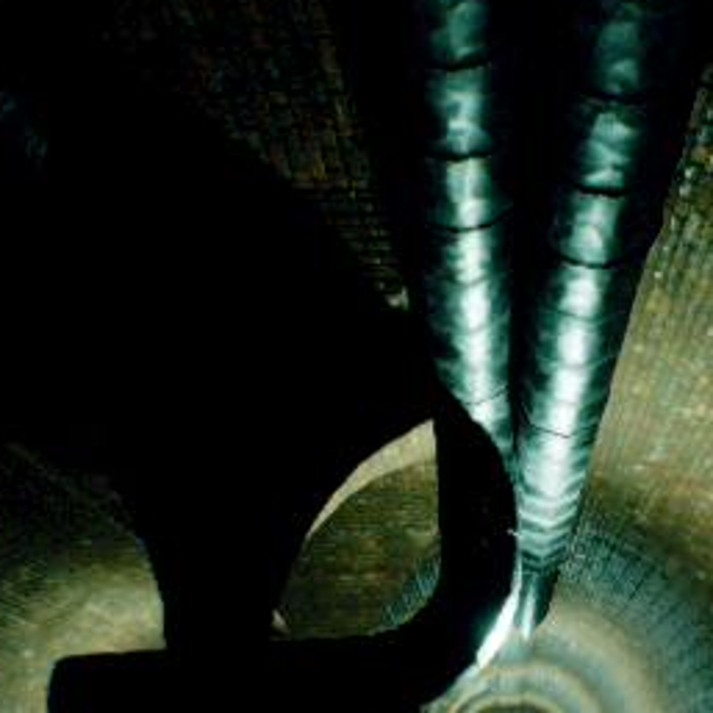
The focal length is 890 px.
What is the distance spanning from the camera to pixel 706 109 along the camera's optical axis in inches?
173

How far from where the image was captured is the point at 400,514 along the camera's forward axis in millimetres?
9906

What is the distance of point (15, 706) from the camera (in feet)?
41.8

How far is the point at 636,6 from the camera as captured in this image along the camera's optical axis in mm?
2732

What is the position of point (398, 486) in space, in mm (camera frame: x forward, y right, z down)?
(9506, 468, 1405)

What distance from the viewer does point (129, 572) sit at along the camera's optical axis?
12129 mm

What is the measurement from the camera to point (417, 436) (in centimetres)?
751

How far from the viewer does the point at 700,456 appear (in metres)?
7.56

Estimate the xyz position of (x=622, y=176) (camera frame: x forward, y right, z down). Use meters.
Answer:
(3.39, 1.03, -0.68)

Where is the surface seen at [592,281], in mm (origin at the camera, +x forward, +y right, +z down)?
(4052, 1092, -344)

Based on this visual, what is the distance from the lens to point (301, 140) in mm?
4820

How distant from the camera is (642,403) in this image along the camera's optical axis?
7.33 metres
